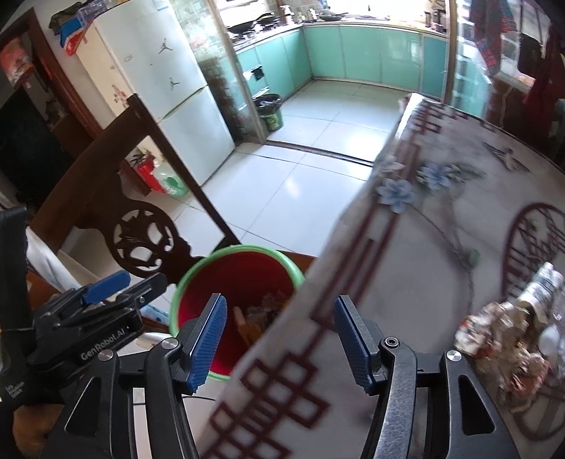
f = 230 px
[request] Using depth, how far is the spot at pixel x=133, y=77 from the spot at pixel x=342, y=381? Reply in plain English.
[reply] It comes to 4.8 ft.
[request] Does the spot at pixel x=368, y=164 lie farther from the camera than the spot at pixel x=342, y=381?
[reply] Yep.
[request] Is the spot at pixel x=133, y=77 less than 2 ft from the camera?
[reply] Nope.
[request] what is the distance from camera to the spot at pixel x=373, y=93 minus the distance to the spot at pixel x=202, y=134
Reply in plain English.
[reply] by 1.5 ft
